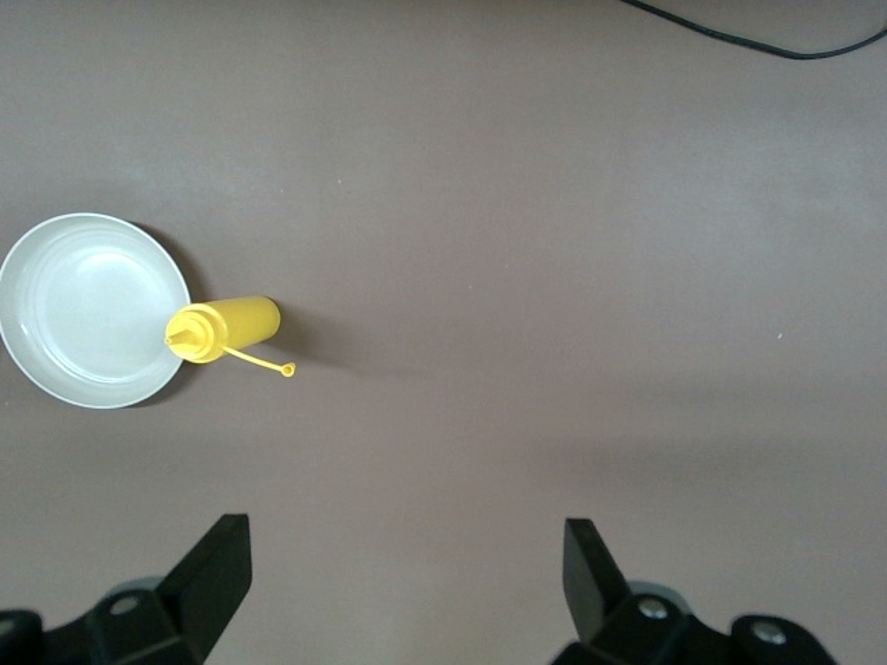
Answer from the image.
What's the image-vertical offset of the yellow squeeze bottle at (204, 331) from the gripper's line in the wrist camera? No need to be exact. -> 33 millimetres up
lateral delta fingertips to the yellow squeeze bottle at (204, 331)
No need to be exact. -> 173 millimetres left
Estimate how much forward motion is left before the fingertips come level with the yellow squeeze bottle at (204, 331). No need to be exact. -> 254 millimetres
